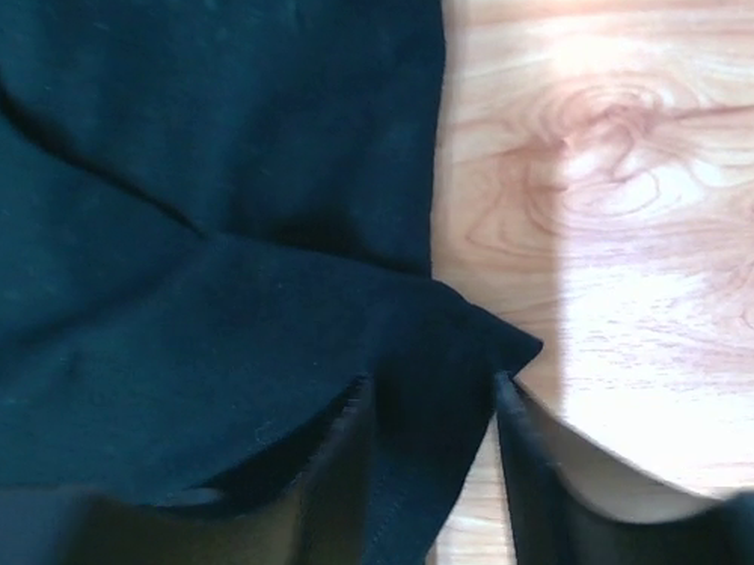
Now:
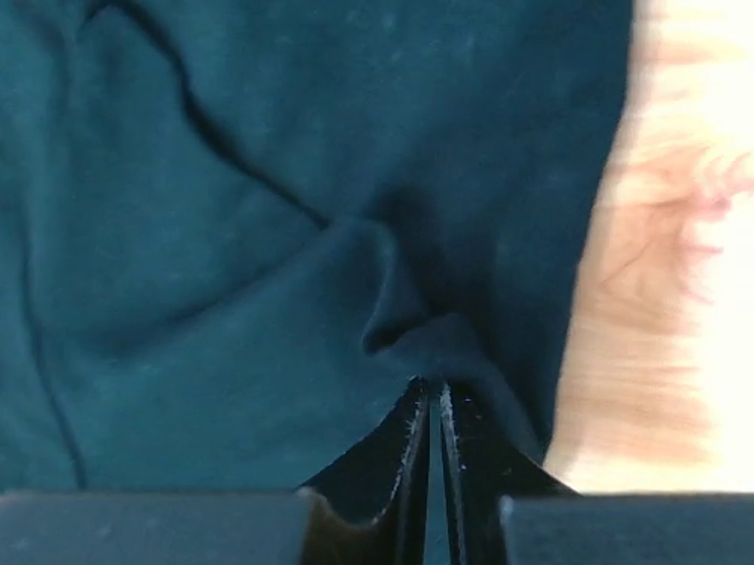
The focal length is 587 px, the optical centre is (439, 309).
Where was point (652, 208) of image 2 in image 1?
[499, 158]
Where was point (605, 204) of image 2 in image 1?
[458, 159]
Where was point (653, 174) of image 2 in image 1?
[496, 126]
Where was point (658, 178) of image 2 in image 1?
[500, 129]
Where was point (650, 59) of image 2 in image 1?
[476, 22]
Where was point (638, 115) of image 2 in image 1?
[474, 73]
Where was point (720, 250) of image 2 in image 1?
[564, 188]
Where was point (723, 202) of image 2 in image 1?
[559, 144]
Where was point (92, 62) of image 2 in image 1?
out of view
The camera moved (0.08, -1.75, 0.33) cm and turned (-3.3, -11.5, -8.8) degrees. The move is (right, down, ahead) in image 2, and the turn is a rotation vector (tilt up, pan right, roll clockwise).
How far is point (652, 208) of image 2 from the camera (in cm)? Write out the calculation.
In image 1: (499, 158)
Lens distortion: small
Without the rotation = (499, 158) rotated by (3.3, 11.5, 8.8) degrees = (651, 135)
Disparity in y = 135 - 208 = -73 px
Pixels from centre = 135 - 309 = -174 px
Depth = (focal length * move down - pixels from centre * move ahead) / disparity = (587 * (-1.75) - (-174) * 0.33) / (-73) = (-1027.25 - (-57.42)) / (-73) = -969.83 / (-73) = 13.3 cm
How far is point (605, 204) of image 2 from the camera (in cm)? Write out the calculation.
In image 1: (458, 159)
Lens distortion: small
Without the rotation = (458, 159) rotated by (3.3, 11.5, 8.8) degrees = (606, 131)
Disparity in y = 131 - 204 = -73 px
Pixels from centre = 131 - 309 = -178 px
Depth = (focal length * move down - pixels from centre * move ahead) / disparity = (587 * (-1.75) - (-178) * 0.33) / (-73) = (-1027.25 - (-58.74)) / (-73) = -968.51 / (-73) = 13.3 cm
